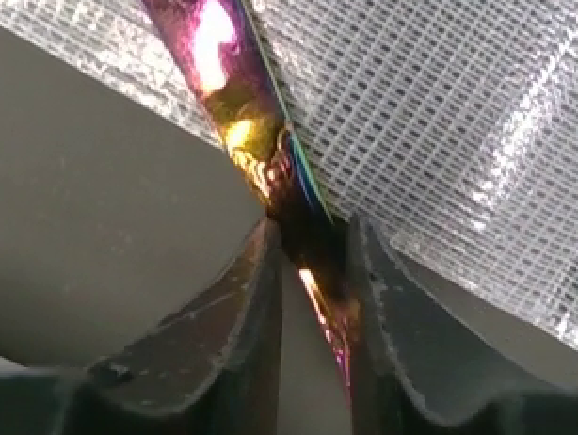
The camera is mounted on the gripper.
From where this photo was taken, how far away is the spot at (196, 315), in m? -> 0.096 m
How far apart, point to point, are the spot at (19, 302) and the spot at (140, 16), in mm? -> 68 mm
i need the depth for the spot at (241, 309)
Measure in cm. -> 9.8 cm
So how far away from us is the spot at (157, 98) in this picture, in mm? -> 142 mm
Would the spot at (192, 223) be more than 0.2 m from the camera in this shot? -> No
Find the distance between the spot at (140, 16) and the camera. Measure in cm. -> 13.6 cm
